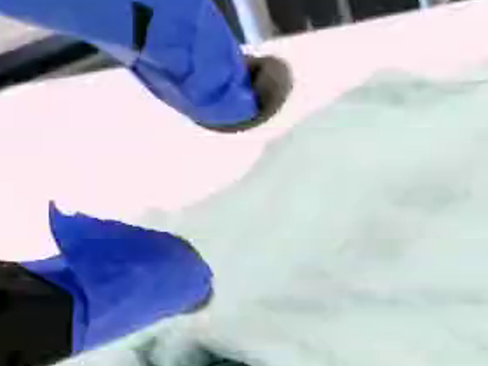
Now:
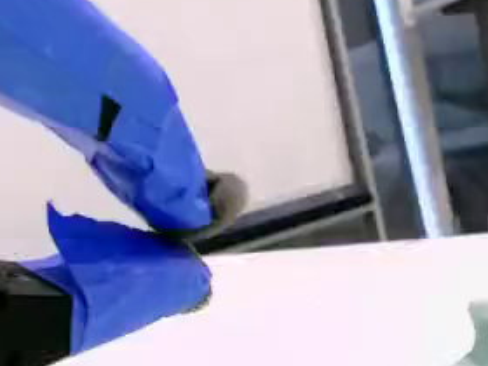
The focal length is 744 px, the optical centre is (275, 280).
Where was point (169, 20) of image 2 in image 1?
out of view
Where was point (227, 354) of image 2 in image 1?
[53, 185]
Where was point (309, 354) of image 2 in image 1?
[134, 173]
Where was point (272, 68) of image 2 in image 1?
out of view
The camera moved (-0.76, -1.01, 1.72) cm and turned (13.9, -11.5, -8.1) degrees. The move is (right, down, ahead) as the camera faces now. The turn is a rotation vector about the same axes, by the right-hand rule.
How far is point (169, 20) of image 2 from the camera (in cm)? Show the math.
Match in image 1: out of view, so can't triangulate
Depth by eye: about 85.2 cm
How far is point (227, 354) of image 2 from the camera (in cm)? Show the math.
Match in image 1: (53, 185)
Lens distortion: too large to triangulate
Depth by eye: about 39.2 cm
